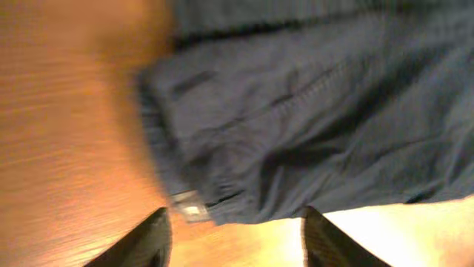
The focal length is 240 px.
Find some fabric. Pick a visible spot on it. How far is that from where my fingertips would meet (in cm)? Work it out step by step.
Where the fingertips would meet: at (235, 219), depth ≈ 9.5 cm
Fabric: at (313, 116), depth ≈ 28.7 cm
Ahead = object depth - fingertip depth = 28.7 - 9.5 = 19.2 cm
Right of the fingertips ≈ 9.1 cm
Down from the fingertips ≈ -5.5 cm
Straight-line distance = √(ahead² + right² + down²) = √(19.2² + 9.1² + (-5.5)²) = 21.9 cm
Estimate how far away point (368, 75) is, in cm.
29.7
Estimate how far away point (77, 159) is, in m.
0.232
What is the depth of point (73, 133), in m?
0.228
